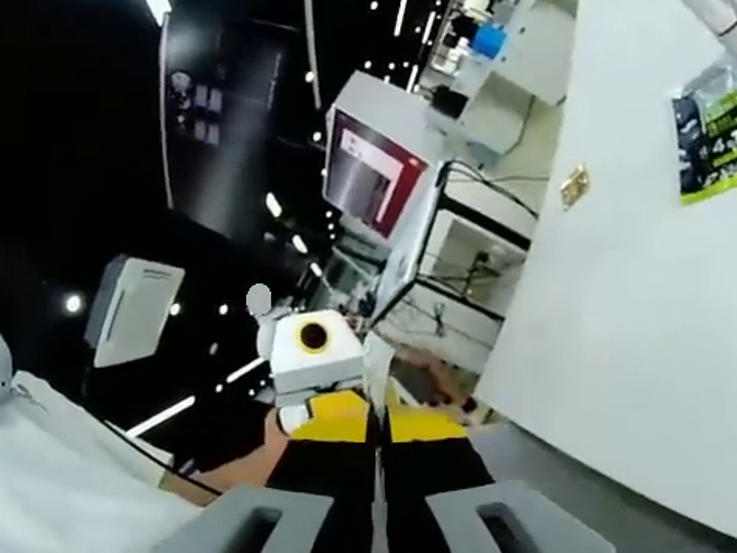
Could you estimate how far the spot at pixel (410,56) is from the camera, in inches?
178.7

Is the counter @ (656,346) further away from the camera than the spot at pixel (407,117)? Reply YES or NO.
NO

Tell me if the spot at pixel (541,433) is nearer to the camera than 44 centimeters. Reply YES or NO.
YES

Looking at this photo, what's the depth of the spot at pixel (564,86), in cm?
207.0

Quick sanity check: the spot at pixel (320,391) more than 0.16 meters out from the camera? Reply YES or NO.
YES

